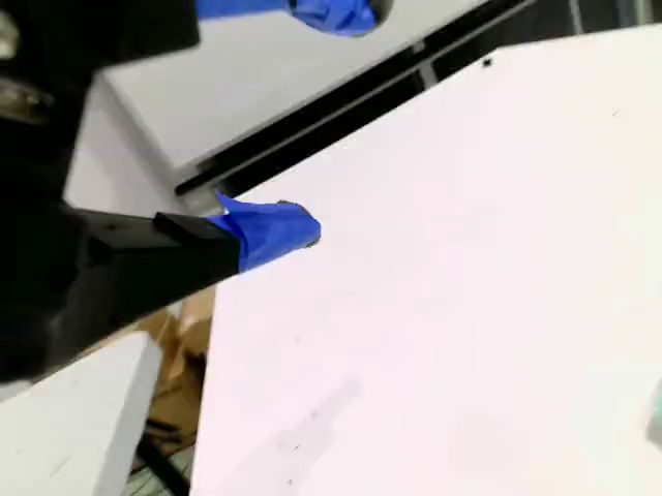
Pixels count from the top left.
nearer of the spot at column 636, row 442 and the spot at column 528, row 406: spot at column 636, row 442
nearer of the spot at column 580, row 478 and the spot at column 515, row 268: spot at column 580, row 478
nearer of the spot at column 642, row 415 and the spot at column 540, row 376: spot at column 642, row 415
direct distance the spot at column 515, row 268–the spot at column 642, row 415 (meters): 0.100
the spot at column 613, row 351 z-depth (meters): 0.187
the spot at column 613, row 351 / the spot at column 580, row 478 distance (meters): 0.056
